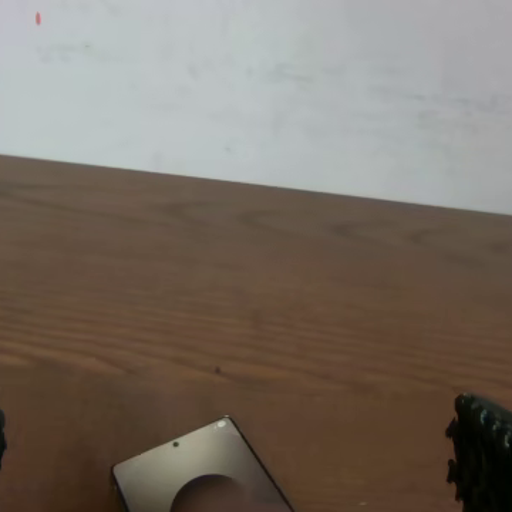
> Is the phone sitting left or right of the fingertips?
left
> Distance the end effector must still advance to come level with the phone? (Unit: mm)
approx. 99 mm
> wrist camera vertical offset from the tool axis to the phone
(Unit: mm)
down: 141 mm
